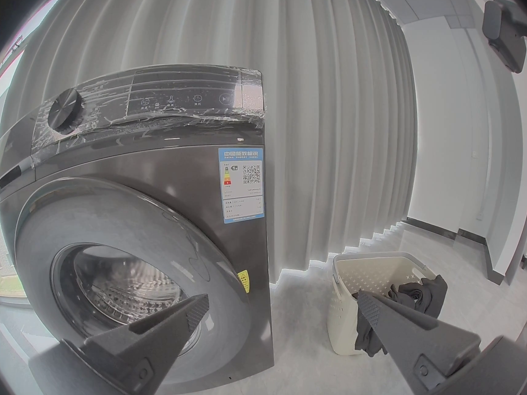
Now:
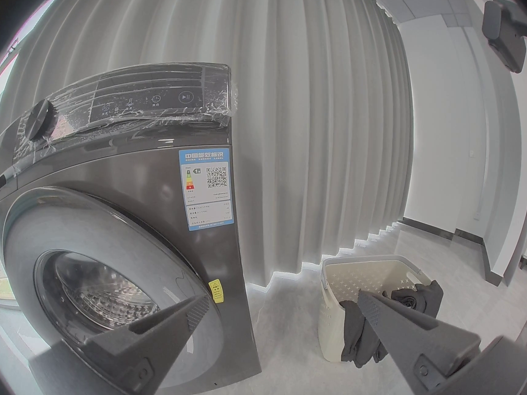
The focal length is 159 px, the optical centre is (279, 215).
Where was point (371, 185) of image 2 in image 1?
[376, 185]
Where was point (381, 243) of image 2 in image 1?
[385, 242]
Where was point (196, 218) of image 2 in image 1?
[231, 211]
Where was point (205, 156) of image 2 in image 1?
[242, 155]
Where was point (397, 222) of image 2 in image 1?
[401, 222]
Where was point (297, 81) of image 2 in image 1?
[307, 83]
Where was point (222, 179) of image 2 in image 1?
[256, 176]
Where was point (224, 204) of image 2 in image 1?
[257, 199]
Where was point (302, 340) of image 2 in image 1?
[312, 334]
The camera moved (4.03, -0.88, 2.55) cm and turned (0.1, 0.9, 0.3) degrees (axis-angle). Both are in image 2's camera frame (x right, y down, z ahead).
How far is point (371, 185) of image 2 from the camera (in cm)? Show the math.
In image 1: (376, 185)
Lens distortion: too large to triangulate
Depth ≈ 121.3 cm
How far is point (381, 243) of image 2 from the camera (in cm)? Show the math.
In image 1: (385, 242)
Lens distortion: too large to triangulate
Depth ≈ 136.1 cm
